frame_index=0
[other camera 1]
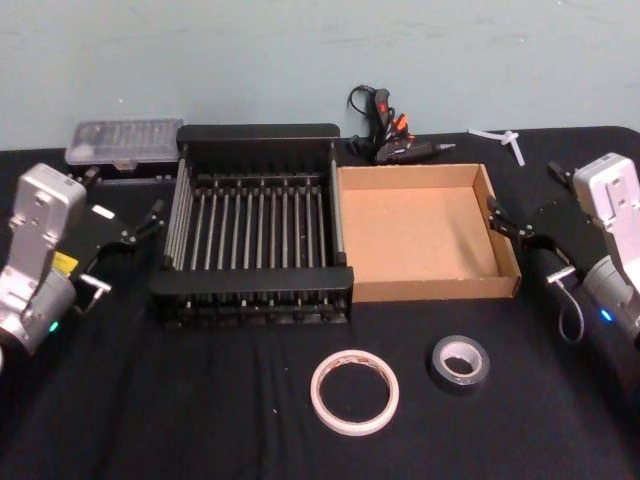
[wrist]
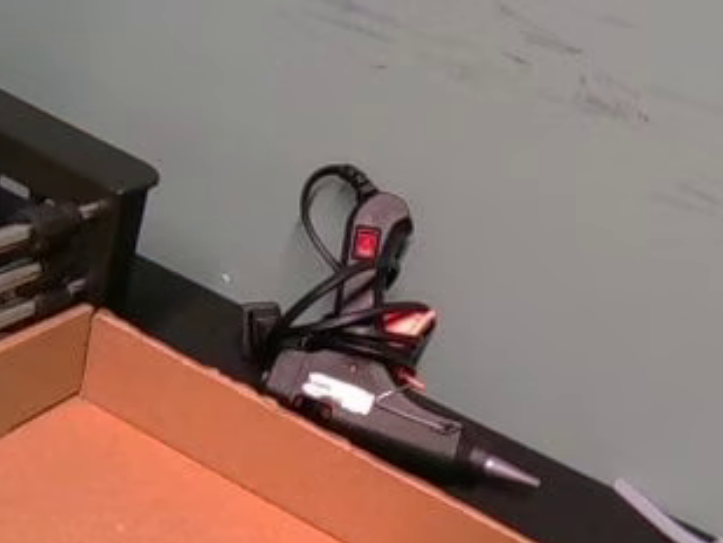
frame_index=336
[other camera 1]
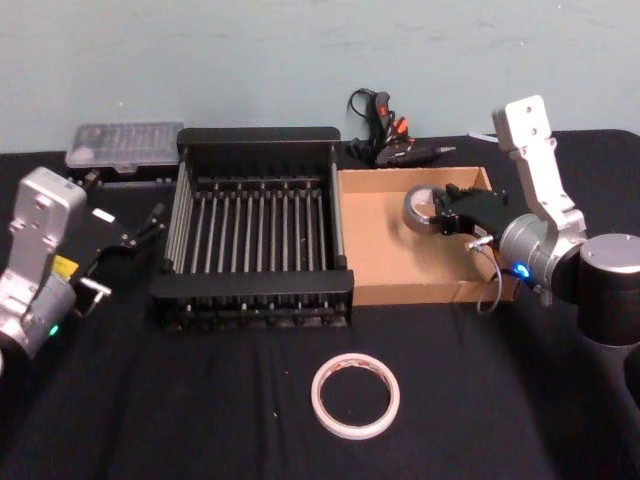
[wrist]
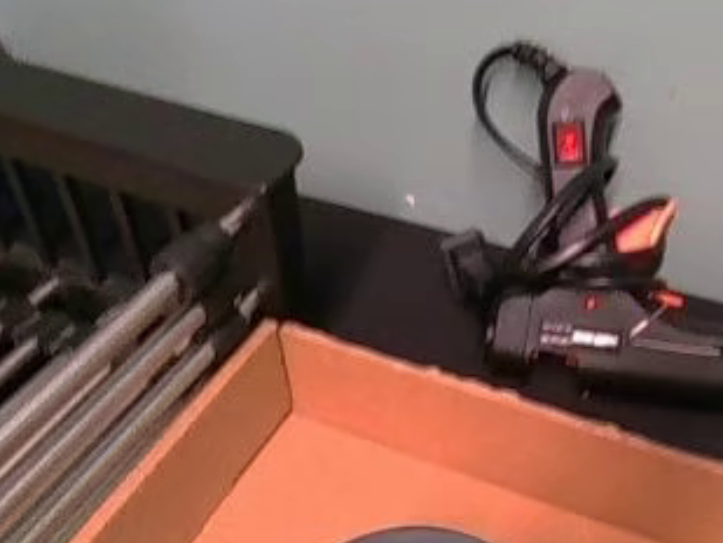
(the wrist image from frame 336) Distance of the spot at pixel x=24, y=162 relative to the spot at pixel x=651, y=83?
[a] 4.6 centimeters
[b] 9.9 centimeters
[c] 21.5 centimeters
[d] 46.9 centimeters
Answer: c
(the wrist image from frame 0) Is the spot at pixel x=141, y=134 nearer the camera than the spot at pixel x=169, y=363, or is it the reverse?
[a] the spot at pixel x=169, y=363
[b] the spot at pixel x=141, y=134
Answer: a
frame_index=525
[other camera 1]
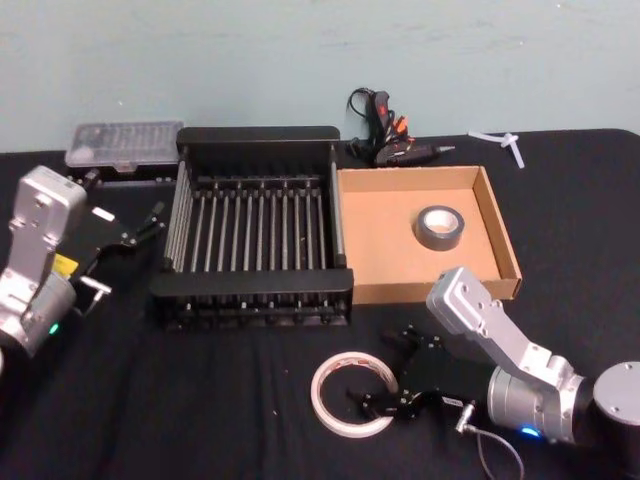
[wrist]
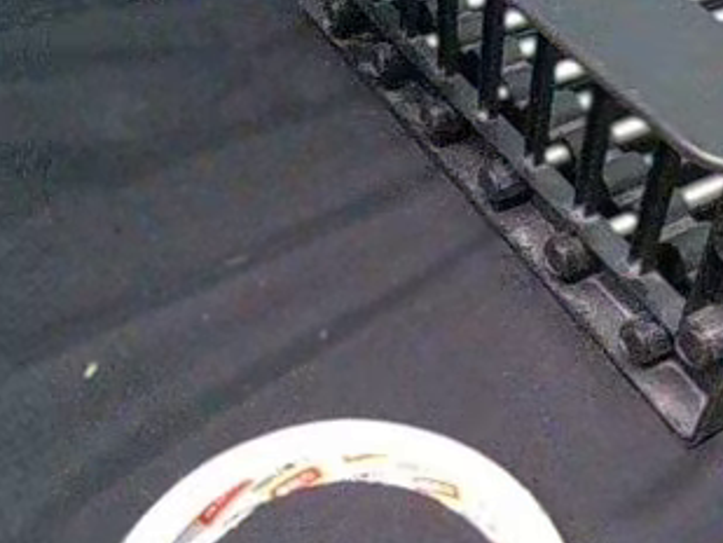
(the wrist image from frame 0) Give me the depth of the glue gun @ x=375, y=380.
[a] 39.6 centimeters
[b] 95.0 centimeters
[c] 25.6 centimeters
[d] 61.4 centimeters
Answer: a
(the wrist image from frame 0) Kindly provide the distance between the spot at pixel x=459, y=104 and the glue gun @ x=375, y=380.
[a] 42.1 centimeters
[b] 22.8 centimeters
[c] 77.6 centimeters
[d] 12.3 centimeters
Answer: d
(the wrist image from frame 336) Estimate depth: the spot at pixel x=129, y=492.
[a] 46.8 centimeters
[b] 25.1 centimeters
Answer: b
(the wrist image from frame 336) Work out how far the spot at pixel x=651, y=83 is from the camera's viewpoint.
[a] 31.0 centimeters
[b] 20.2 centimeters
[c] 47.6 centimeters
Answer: a
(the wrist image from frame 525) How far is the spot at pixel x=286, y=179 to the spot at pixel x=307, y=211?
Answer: 1.6 centimeters.
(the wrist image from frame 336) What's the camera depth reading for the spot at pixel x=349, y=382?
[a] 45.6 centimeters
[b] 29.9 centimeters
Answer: b
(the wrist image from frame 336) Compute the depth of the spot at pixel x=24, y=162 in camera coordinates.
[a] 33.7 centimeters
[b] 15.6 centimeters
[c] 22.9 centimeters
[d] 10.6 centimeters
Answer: a
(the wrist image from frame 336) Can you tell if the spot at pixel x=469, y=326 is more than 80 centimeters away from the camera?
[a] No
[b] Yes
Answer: a
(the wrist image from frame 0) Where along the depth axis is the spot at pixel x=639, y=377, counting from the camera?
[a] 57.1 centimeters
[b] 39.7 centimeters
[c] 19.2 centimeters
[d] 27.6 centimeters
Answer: b
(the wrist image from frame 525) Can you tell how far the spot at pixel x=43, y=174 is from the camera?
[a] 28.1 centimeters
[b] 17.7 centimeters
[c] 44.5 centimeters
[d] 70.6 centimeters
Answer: a
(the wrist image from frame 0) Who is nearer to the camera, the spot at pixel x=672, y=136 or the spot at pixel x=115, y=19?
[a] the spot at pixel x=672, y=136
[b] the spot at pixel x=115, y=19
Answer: a
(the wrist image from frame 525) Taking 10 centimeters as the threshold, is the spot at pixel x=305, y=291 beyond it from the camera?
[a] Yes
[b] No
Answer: a
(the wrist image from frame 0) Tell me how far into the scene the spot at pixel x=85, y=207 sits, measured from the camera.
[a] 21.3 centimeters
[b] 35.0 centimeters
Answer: b
